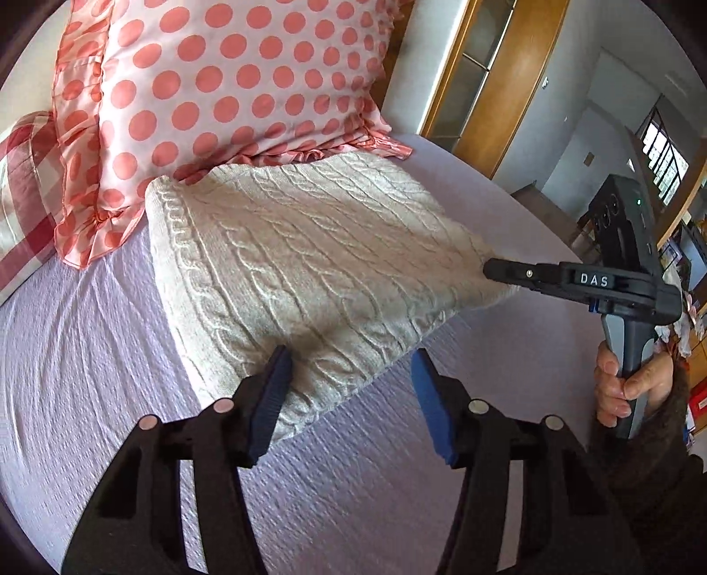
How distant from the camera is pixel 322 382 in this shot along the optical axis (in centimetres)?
12.2

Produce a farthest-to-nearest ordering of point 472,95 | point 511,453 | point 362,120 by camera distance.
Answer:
1. point 472,95
2. point 362,120
3. point 511,453

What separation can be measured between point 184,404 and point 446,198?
0.384 m

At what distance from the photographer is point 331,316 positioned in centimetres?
13.1

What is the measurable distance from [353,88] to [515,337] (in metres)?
0.371

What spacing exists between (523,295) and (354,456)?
0.813 feet

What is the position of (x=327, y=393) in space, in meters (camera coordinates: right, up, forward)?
(-0.011, -0.049, 0.122)

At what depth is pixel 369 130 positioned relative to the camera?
0.419 metres

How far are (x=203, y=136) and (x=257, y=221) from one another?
14.0 centimetres

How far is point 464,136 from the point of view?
1391mm

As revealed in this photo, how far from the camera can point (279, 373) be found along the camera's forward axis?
0.328 ft

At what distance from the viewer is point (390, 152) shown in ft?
1.295

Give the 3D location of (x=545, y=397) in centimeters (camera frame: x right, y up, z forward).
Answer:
(17.4, -9.5, 18.1)

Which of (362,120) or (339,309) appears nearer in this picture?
(339,309)

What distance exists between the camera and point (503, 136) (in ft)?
4.002

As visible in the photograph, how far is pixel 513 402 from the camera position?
0.566ft

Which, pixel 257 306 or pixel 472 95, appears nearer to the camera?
pixel 257 306
